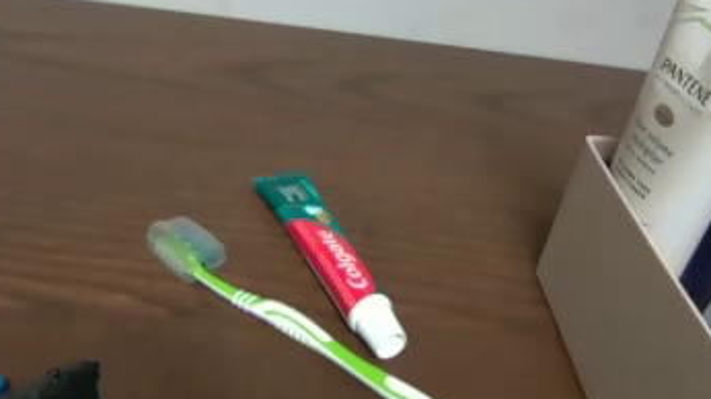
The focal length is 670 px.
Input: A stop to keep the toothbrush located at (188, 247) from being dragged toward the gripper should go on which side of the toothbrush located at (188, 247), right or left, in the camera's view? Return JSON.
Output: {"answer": "right"}
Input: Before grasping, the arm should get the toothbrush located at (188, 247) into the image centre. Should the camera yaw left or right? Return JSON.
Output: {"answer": "left"}
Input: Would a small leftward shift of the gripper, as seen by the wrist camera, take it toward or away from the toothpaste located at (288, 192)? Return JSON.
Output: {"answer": "toward"}
